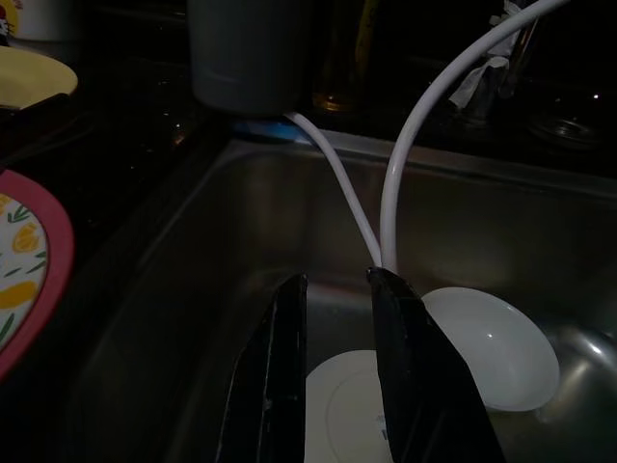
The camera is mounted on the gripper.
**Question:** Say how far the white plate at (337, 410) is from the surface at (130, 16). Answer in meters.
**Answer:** About 0.480 m.

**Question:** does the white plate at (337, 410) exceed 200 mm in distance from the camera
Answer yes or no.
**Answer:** yes

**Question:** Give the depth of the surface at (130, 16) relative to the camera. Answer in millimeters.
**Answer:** It's roughly 446 mm from the lens.

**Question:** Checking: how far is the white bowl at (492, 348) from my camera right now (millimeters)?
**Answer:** That's 397 mm.

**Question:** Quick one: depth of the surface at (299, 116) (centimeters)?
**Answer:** It's 39.4 cm away.

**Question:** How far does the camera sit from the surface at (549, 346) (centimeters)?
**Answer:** The depth is 40.2 cm.

